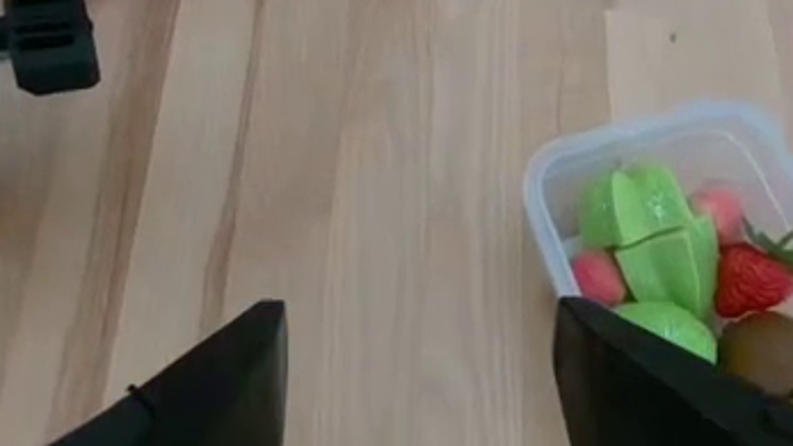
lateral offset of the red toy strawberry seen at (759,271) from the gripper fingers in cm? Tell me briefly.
Probably 16.8 cm to the right.

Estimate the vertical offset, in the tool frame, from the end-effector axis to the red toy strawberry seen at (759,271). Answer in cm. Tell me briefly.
Move the gripper 8.4 cm down.

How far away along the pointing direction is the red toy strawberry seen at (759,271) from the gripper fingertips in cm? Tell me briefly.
I'd say 19.3 cm.

